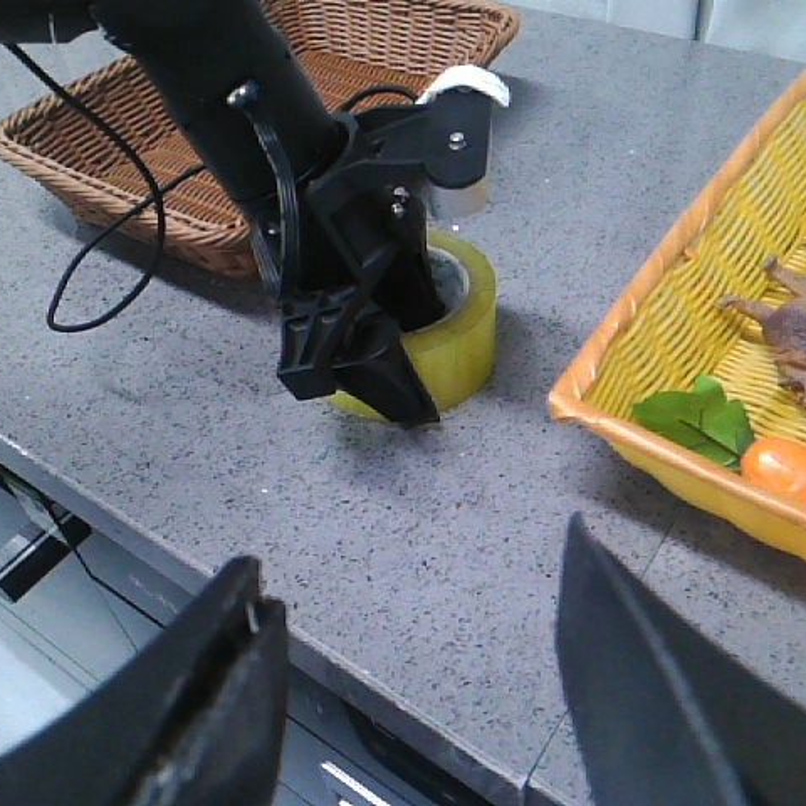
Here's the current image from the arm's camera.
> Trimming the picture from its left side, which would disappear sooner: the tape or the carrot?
the tape
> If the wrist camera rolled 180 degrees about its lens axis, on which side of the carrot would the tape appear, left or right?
right
